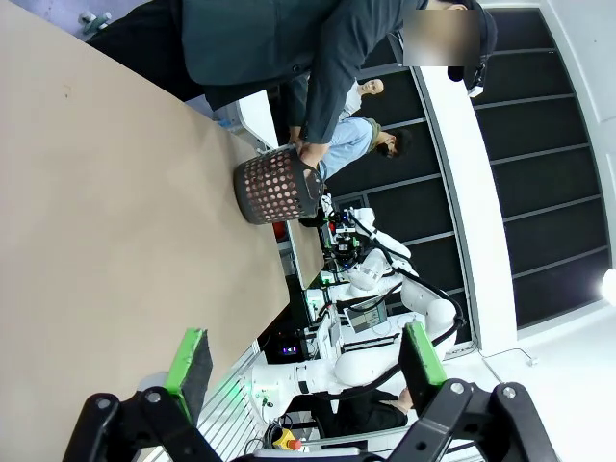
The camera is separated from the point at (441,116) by 175.6 in.
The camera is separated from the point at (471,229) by 175.6 in.
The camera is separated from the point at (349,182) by 199.4 in.
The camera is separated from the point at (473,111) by 171.6 in.
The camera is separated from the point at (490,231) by 173.3 in.
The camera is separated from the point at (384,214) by 197.0 in.
